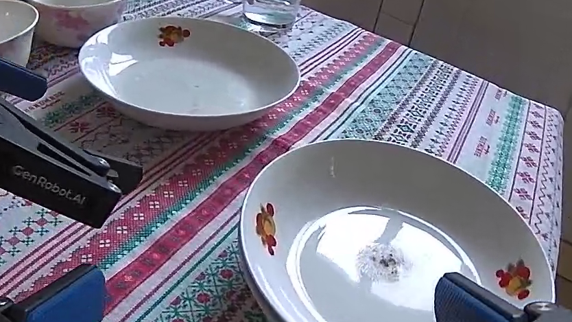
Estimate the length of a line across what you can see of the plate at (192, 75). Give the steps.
Physical span: about 17.5 cm
Edge pixels: (80, 67), (298, 81)
Apparent span = sqrt((298 - 80)^2 + (81 - 67)^2) = 218 px
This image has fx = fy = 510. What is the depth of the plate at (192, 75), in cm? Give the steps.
Depth = focal length * physical span / apparent span = 510 * 17.5 / 218 = 40.9 cm
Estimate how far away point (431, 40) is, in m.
1.049
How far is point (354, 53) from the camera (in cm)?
55.2
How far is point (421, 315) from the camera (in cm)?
26.4
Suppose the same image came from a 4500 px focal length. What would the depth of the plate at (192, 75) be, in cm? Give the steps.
Depth = focal length * physical span / apparent span = 4500 * 17.5 / 218 = 361.2 cm
